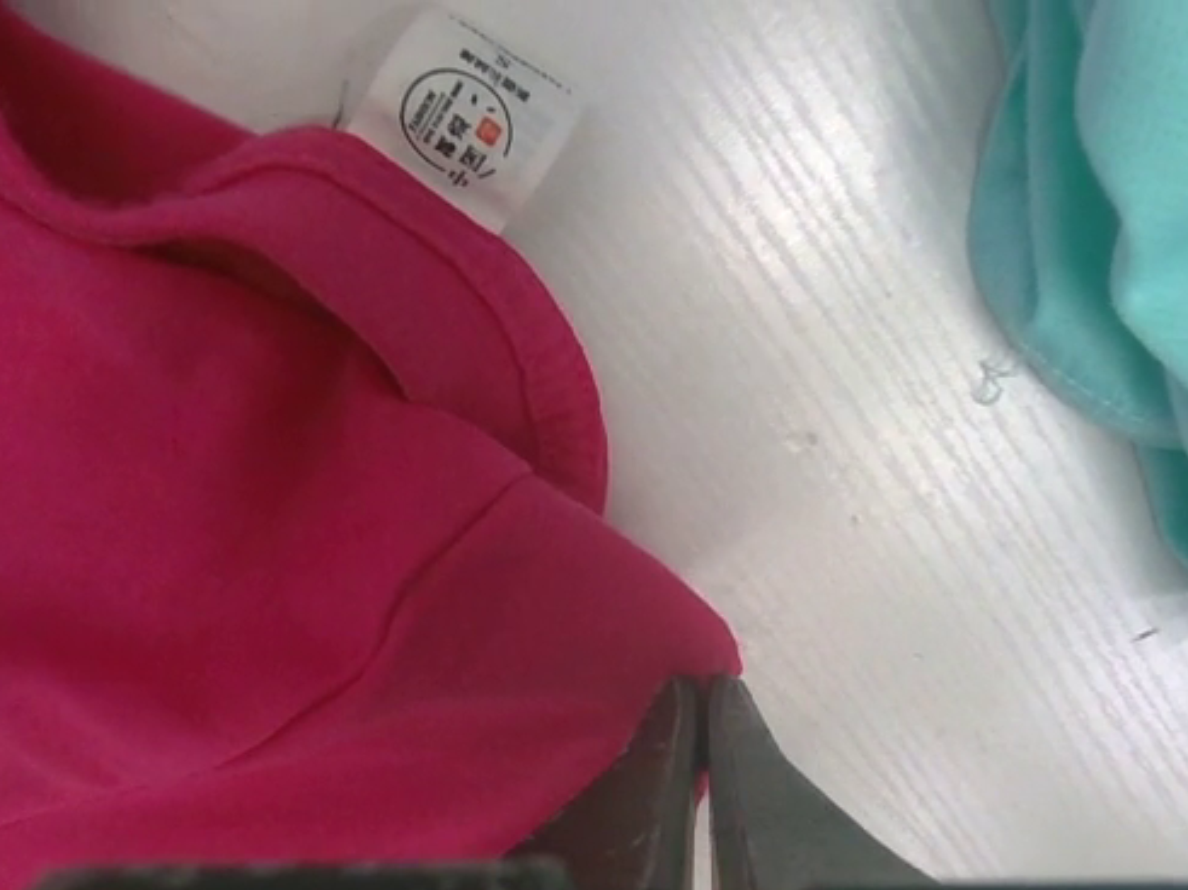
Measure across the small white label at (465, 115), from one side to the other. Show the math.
True span ≈ 2.3 cm
Edges: (423, 180), (509, 51)
Span in pixels = sqrt((509 - 423)^2 + (180 - 51)^2) = 155 px
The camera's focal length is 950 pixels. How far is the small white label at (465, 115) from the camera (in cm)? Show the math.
Distance = focal length * true span / span in pixels = 950 * 2.3 / 155 = 14.1 cm
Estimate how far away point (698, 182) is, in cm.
15.0
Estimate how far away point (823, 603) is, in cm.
18.1
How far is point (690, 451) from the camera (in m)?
0.167
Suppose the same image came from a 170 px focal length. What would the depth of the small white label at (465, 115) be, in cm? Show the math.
Distance = focal length * true span / span in pixels = 170 * 2.3 / 155 = 2.5 cm
